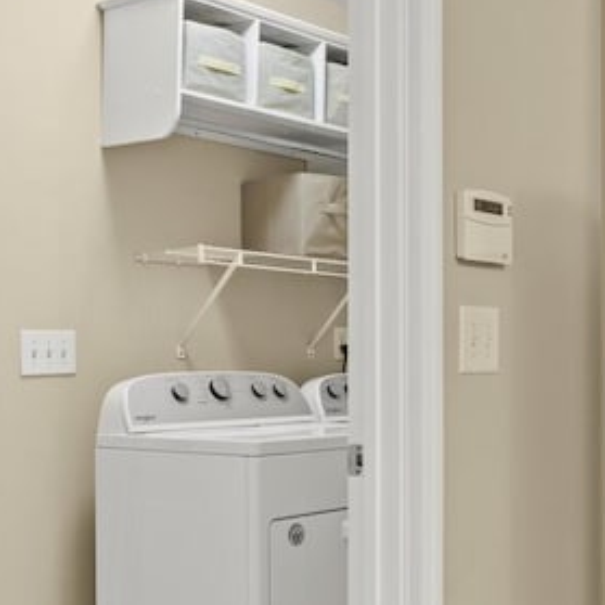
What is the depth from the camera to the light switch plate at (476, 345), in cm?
220.6
